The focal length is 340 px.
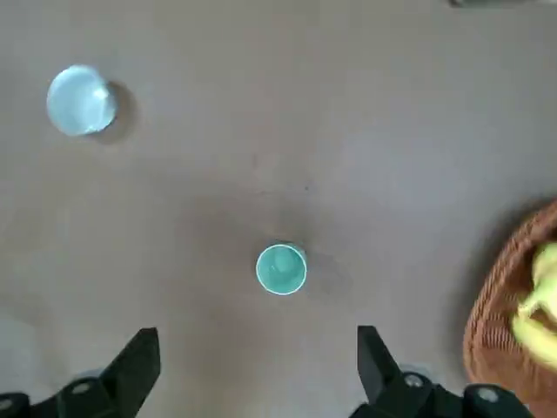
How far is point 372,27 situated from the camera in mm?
537

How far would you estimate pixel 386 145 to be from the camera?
54.4 cm

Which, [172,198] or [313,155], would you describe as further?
[172,198]

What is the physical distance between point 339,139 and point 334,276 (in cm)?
23.0

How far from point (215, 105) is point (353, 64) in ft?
0.808

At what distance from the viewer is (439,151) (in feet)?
1.732

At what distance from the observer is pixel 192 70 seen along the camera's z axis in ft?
1.978

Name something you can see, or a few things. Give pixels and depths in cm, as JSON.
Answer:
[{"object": "small dish", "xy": [80, 99], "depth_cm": 62.2}, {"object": "cup", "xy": [280, 269], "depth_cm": 57.3}]

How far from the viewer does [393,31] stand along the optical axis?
0.531 m

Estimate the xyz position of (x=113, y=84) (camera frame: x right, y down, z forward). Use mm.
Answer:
(-315, -238, 635)

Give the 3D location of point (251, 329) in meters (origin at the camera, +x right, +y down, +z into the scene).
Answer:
(-0.052, 0.216, 0.611)

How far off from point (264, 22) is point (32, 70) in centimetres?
47.9

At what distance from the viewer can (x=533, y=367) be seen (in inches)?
20.23

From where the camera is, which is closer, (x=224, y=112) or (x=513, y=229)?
(x=513, y=229)

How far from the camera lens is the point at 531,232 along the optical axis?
45.7cm

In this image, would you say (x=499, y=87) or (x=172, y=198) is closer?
(x=499, y=87)

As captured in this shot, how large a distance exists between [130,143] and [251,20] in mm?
314

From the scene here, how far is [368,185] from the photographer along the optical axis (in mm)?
554
